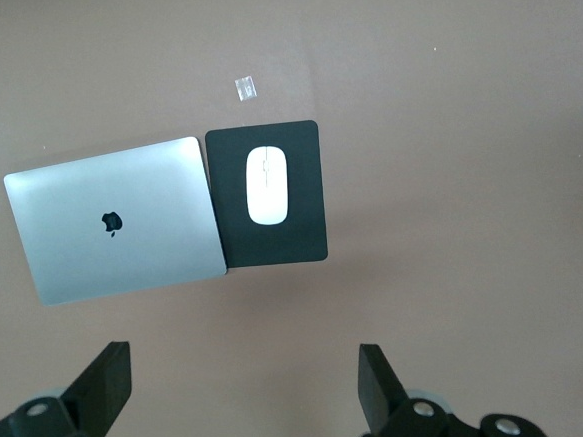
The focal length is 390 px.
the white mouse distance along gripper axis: 40.4 cm.
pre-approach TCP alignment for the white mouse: Right: 0.7 cm and up: 3.0 cm.
